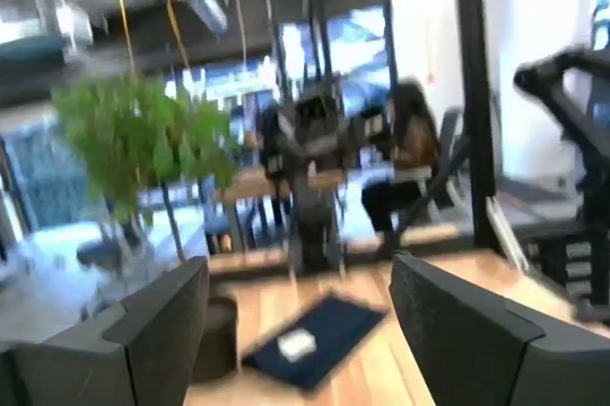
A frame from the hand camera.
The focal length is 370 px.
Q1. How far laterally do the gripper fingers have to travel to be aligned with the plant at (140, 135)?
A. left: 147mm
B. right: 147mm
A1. A.

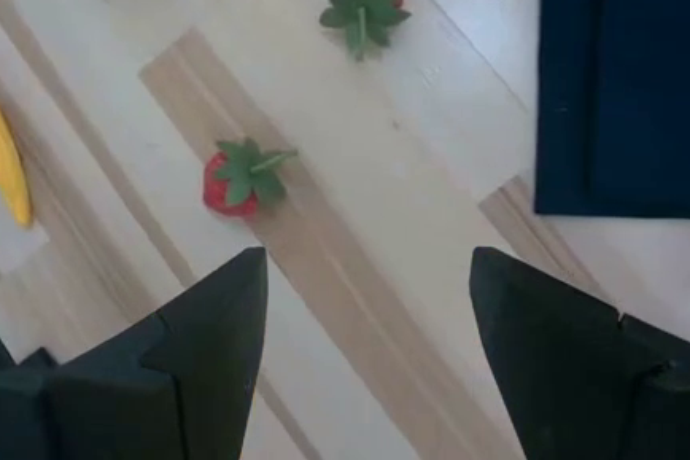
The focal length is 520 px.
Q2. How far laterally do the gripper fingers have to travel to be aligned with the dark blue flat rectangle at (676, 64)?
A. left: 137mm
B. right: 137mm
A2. B.

